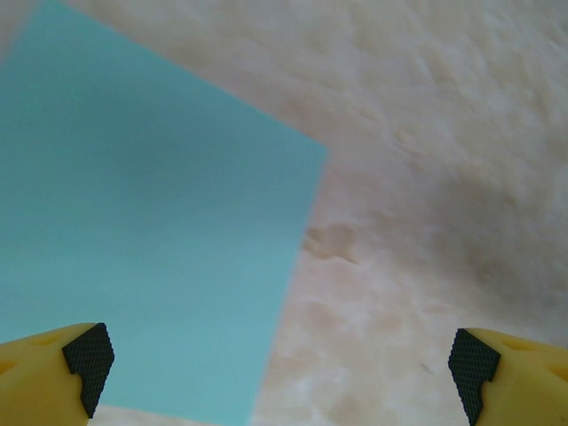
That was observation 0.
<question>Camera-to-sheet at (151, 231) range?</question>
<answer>19.6 cm</answer>
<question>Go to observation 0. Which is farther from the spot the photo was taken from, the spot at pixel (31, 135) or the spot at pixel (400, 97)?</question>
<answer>the spot at pixel (400, 97)</answer>
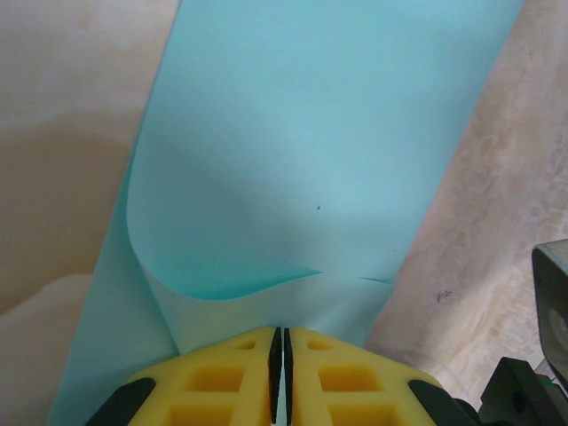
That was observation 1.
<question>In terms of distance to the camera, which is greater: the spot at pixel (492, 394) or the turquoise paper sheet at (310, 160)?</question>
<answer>the spot at pixel (492, 394)</answer>
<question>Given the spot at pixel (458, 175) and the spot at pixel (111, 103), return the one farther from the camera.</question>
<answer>the spot at pixel (458, 175)</answer>
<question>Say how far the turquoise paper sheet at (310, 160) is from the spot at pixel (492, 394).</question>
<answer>11.7 cm</answer>
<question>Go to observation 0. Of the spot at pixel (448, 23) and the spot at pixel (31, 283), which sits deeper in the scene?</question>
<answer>the spot at pixel (448, 23)</answer>
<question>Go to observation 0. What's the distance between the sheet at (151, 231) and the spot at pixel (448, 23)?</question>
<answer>33.3 cm</answer>
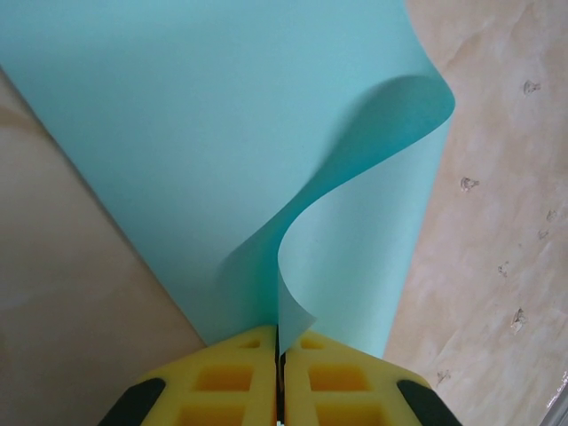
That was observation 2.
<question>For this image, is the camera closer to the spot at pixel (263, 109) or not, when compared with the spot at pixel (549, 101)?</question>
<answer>yes</answer>
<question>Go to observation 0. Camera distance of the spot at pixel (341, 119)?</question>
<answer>26.3 cm</answer>
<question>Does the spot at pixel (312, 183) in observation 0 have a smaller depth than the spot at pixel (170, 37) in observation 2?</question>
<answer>no</answer>
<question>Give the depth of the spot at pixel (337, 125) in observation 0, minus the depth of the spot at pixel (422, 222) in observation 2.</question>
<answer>14.6 cm</answer>
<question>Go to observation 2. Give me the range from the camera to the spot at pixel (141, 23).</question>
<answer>6.4 cm</answer>
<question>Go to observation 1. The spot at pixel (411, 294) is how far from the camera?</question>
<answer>13.9 cm</answer>
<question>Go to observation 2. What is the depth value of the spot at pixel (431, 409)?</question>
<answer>5.5 cm</answer>
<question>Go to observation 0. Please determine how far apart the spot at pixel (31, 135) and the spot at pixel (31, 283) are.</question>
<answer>7.4 cm</answer>
